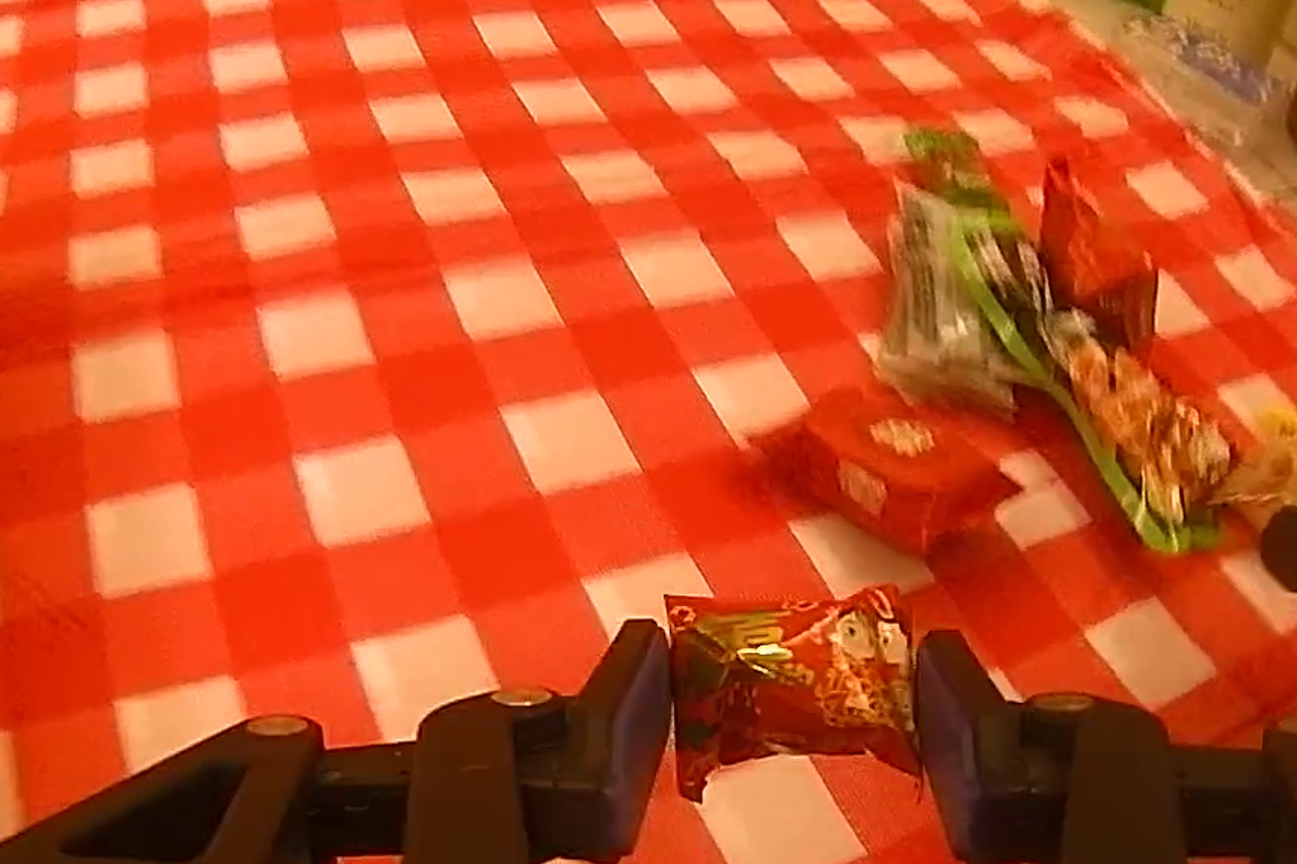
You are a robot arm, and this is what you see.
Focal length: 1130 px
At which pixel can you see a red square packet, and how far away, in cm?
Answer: (896, 463), 27.0cm
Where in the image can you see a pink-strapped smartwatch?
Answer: There isn't a pink-strapped smartwatch in this view.
